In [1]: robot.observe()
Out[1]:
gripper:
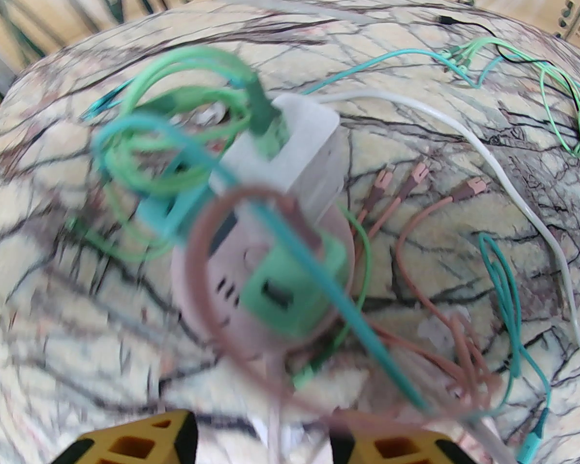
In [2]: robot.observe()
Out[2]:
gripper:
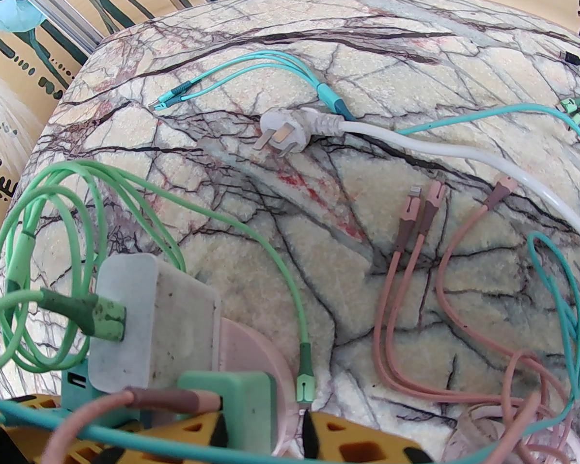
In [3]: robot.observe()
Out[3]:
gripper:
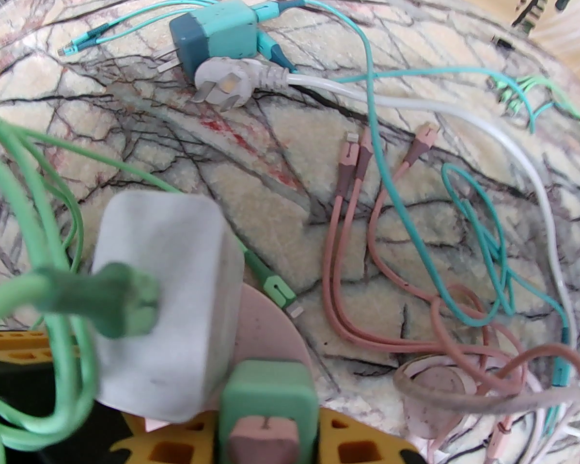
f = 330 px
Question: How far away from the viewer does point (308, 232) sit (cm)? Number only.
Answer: 16.1

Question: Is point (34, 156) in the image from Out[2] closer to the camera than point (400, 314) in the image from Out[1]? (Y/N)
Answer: N

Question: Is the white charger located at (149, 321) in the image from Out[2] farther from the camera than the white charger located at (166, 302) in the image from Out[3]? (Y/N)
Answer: Y

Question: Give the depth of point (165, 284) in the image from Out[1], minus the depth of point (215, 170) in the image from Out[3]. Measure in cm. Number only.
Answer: 3.5

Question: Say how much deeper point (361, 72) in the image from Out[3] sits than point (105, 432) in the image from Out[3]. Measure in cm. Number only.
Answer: 11.9

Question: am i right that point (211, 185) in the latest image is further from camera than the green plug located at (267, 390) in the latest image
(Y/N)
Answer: Y

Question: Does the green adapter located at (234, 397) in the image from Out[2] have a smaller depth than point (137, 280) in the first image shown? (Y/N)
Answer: Y

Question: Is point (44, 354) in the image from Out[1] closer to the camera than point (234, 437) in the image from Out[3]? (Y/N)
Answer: N

